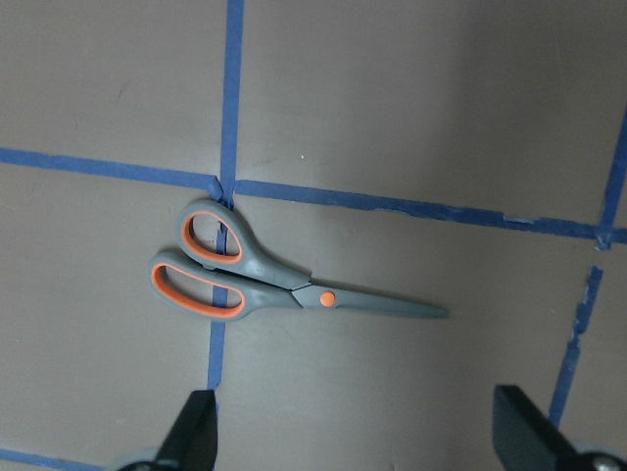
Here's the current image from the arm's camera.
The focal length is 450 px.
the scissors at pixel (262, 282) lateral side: left
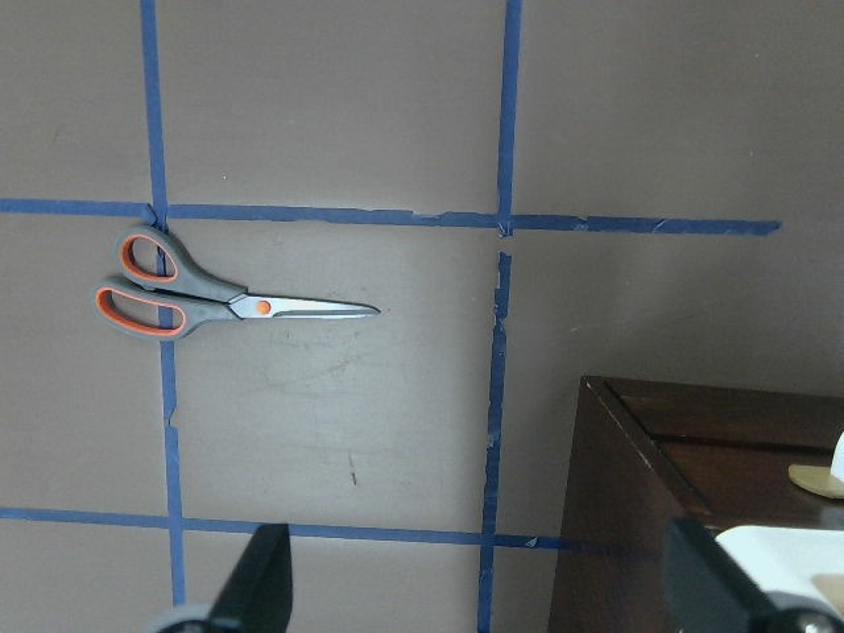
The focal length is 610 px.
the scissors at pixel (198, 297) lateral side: left
